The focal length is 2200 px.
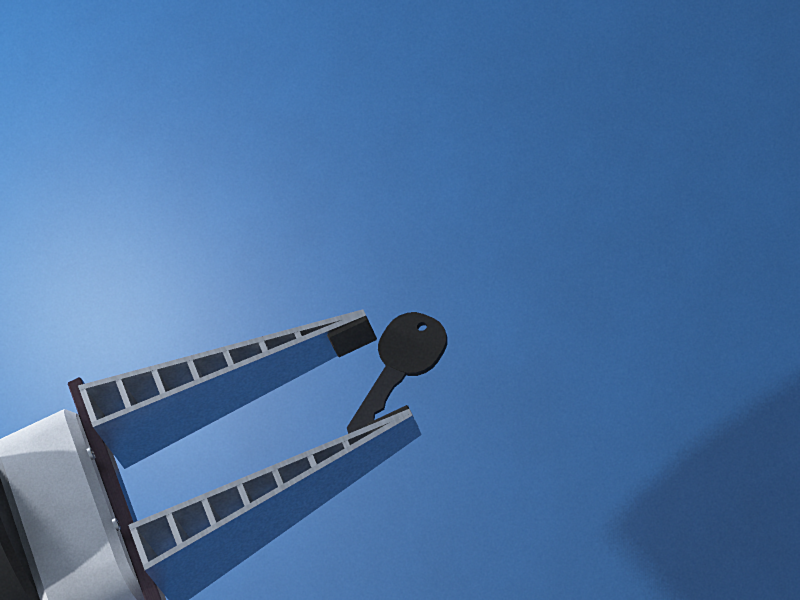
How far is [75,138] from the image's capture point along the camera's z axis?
1.33m

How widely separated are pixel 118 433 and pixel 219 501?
0.185 feet

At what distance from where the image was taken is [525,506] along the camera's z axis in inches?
44.90

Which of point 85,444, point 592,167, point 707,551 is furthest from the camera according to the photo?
point 592,167

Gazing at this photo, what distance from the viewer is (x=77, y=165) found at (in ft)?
4.33

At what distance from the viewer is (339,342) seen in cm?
86.8

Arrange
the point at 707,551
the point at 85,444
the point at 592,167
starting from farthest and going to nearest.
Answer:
the point at 592,167 > the point at 707,551 > the point at 85,444

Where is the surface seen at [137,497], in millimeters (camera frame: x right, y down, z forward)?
(-146, 110, 1223)

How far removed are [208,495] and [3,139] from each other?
0.57m

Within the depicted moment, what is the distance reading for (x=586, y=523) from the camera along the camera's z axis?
112.6 centimetres

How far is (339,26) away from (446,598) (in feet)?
1.16

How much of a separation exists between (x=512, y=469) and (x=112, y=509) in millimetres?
346

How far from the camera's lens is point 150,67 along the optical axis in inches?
52.17

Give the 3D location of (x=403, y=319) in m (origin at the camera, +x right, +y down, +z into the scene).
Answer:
(0.001, 0.008, 0.867)

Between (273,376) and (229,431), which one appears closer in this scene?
(273,376)

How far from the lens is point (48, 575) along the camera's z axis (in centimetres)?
82.8

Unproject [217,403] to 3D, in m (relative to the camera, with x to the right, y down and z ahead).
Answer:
(-0.072, 0.041, 0.873)

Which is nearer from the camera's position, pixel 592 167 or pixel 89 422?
pixel 89 422

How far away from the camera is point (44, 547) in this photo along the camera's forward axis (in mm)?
835

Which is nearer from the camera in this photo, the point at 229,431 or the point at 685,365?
the point at 685,365

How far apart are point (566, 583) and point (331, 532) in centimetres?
13.5

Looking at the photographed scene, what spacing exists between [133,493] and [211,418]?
0.36 meters

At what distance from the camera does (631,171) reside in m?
1.19
